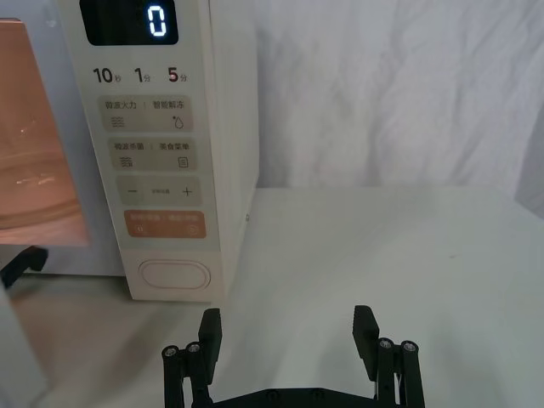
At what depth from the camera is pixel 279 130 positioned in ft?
1.808

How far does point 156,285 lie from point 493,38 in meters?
0.565

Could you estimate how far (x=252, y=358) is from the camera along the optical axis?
9.63 inches

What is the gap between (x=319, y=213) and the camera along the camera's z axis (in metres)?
0.440

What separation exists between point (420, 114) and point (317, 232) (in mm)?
296

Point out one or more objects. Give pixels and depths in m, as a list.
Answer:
- oval door button (174, 274): 0.264 m

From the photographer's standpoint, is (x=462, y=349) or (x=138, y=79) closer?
(x=138, y=79)

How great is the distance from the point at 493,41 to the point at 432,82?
0.315ft

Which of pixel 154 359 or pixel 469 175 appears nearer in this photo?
pixel 154 359

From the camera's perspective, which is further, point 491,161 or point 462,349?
point 491,161

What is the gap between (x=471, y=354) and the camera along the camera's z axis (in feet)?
0.804

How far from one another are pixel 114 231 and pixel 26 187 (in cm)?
20.6

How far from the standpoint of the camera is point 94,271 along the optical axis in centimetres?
29.9

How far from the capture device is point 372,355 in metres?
0.147

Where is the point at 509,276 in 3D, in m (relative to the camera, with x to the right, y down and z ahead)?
(0.234, 0.069, 0.324)

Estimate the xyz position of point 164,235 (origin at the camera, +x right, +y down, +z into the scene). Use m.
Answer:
(-0.078, 0.021, 0.247)

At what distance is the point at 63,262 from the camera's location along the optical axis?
28.8cm

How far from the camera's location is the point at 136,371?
0.233m
